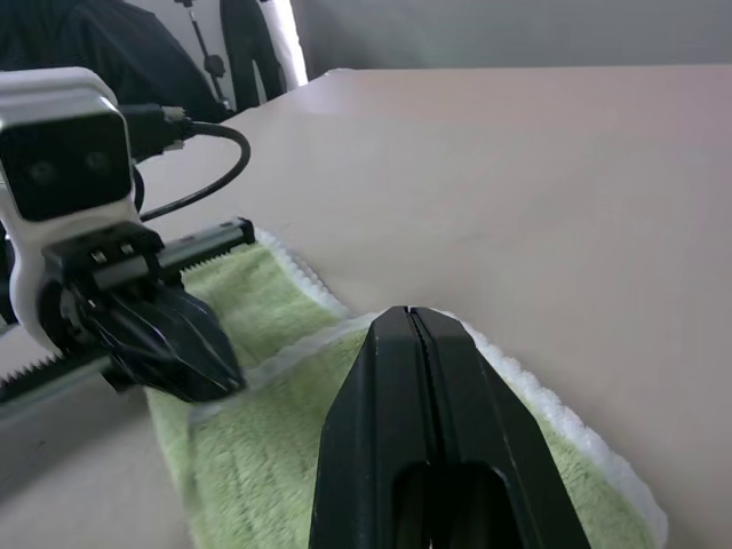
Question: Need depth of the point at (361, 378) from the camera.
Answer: 7.1cm

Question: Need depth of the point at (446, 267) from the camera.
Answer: 28.4cm

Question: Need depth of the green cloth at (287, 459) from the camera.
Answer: 18.6cm

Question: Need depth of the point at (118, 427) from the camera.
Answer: 24.0cm

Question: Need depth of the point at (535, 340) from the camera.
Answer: 22.2cm

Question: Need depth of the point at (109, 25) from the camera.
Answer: 82.1cm

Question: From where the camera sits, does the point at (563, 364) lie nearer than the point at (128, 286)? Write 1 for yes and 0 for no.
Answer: 0

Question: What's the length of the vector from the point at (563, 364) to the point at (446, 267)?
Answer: 9.8cm

